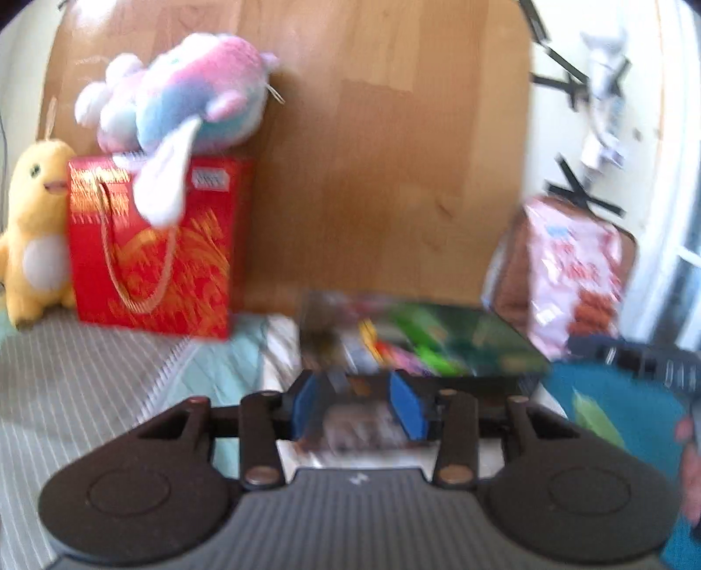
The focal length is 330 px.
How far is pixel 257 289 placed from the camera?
424 millimetres

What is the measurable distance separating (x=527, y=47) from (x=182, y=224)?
1.720 ft

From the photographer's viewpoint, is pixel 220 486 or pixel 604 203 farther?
pixel 604 203

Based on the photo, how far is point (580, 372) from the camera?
37.7 cm

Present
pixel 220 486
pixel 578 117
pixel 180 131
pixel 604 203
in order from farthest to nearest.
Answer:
pixel 604 203
pixel 578 117
pixel 180 131
pixel 220 486

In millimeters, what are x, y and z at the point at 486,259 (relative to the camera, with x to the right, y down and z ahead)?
(195, -63, 468)

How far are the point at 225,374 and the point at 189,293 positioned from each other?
97mm

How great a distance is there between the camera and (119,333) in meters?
0.291

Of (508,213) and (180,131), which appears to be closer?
(180,131)

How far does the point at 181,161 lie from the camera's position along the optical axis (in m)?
0.214

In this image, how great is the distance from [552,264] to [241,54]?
0.455 metres

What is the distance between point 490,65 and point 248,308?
1.566 feet

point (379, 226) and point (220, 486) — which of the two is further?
point (379, 226)

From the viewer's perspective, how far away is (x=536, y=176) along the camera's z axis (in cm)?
42.4

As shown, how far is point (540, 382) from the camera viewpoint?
0.764 feet

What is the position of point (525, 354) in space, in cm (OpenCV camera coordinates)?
(14.2, 4.6, 25.0)

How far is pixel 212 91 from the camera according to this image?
21.0cm

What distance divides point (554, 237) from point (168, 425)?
481 millimetres

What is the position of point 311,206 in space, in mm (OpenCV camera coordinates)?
(-59, -118, 394)

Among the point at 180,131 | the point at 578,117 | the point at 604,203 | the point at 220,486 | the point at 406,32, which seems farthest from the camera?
the point at 604,203

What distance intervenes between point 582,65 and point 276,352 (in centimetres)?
65.2

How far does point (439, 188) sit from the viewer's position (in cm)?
39.9

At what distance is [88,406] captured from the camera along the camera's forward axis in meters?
0.188
